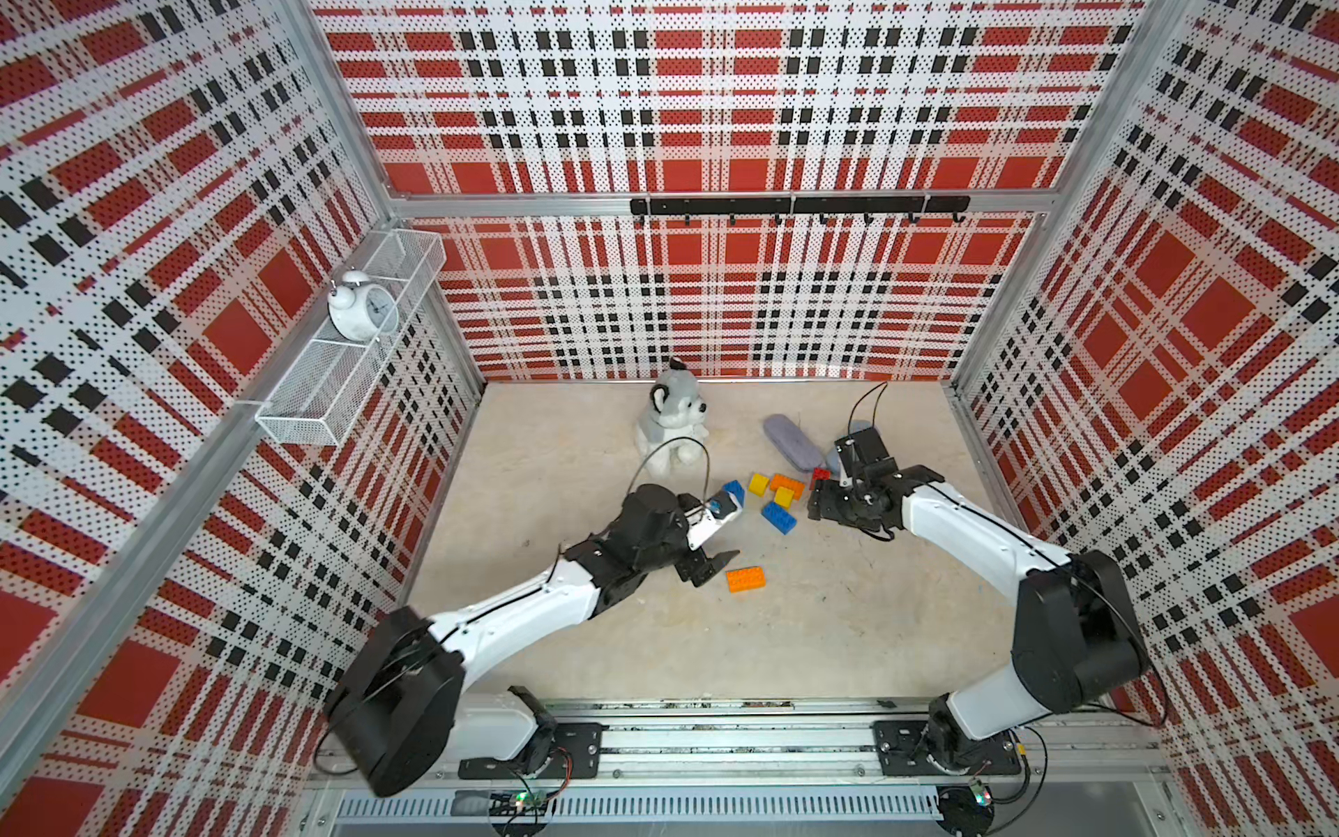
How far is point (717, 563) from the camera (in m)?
0.73
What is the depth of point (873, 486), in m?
0.67
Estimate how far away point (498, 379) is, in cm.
126.0
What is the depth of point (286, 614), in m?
0.69
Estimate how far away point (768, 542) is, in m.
0.97
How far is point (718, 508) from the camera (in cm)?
69.4
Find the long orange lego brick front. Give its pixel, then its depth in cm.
(740, 579), 90.6 cm
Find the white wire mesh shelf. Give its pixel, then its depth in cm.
(319, 401), 69.5 cm
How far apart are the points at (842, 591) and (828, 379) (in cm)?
56.5
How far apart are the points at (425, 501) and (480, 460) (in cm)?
13.2
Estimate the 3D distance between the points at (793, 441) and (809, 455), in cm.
4.6
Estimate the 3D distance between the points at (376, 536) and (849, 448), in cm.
81.3
